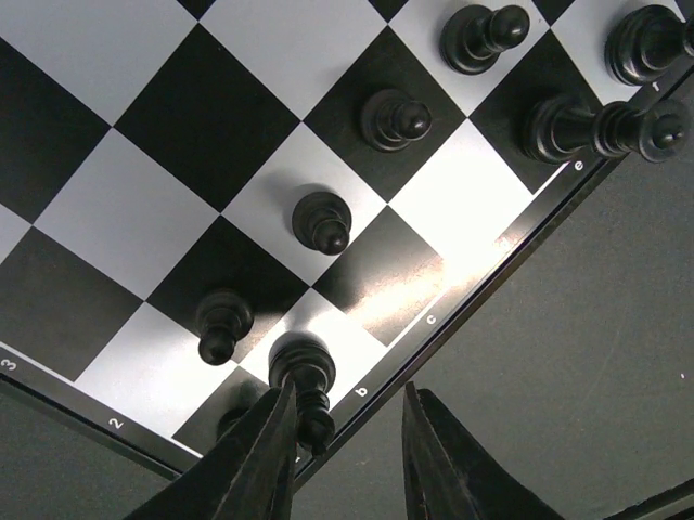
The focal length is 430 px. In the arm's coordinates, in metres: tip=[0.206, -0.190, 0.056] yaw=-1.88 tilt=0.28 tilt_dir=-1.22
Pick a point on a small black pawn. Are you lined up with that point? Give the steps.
Small black pawn: pixel (225, 314)
Where the gripper would land: (329, 347)
Error right in the picture ≈ -0.028 m
Error up in the picture ≈ 0.015 m
Picture right, in the arm's axes = (cos(yaw), sin(yaw)) = (cos(-1.88), sin(-1.88)) = (-0.304, -0.953)
Picture up, in the arm's axes = (-sin(yaw), cos(yaw)) = (0.953, -0.304)
Move = error right * picture right + error up * picture up = -0.028 * (-0.304, -0.953) + 0.015 * (0.953, -0.304) = (0.023, 0.022) m
Goal = tip + move = (0.206, -0.190) + (0.023, 0.022) = (0.229, -0.168) m
Length of the move = sqrt(0.023^2 + 0.022^2) = 0.032 m
Lined up (within 0.02 m)? 0.032 >= 0.02, so no
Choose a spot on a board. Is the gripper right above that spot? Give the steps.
Board: pixel (169, 127)
Where the gripper would land: (329, 347)
Error right in the picture ≈ -0.037 m
Error up in the picture ≈ 0.062 m
Picture right, in the arm's axes = (cos(yaw), sin(yaw)) = (cos(-1.88), sin(-1.88)) = (-0.304, -0.953)
Picture up, in the arm's axes = (-sin(yaw), cos(yaw)) = (0.953, -0.304)
Move = error right * picture right + error up * picture up = -0.037 * (-0.304, -0.953) + 0.062 * (0.953, -0.304) = (0.070, 0.016) m
Goal = tip + move = (0.206, -0.190) + (0.070, 0.016) = (0.276, -0.174) m
Length of the move = sqrt(0.070^2 + 0.016^2) = 0.072 m
Lined up (within 0.02 m)? 0.072 >= 0.02, so no
